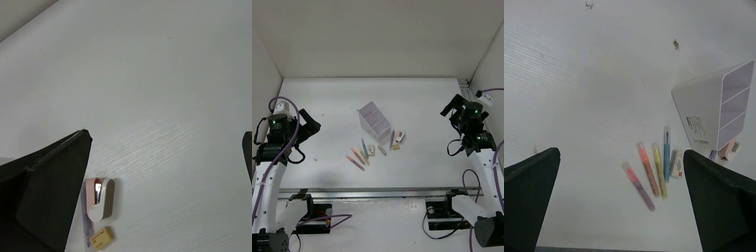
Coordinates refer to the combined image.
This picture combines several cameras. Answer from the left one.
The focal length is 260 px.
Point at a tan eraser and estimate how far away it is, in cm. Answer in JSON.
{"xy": [102, 237], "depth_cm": 39.5}
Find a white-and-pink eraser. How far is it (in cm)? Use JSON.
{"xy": [99, 198], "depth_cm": 39.8}
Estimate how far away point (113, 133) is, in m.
0.445
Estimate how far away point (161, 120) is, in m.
0.420
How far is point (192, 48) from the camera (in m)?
0.433
